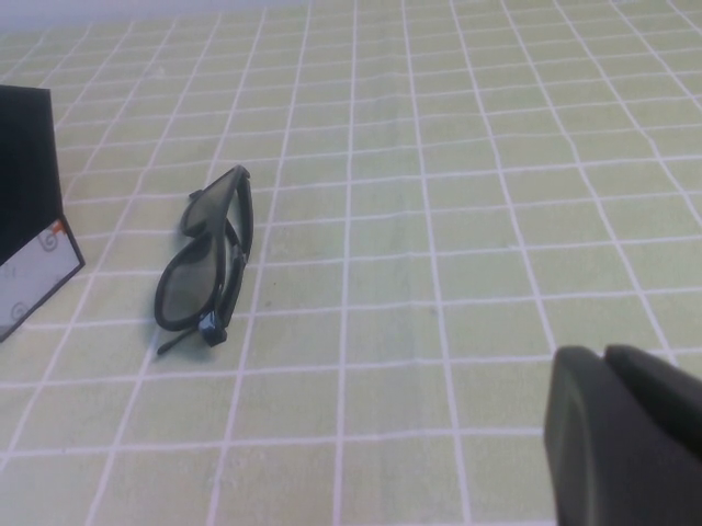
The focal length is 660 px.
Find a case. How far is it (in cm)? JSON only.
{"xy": [27, 237], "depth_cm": 36.0}
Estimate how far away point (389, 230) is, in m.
0.397
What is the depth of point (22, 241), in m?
0.357
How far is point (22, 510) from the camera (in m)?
0.277
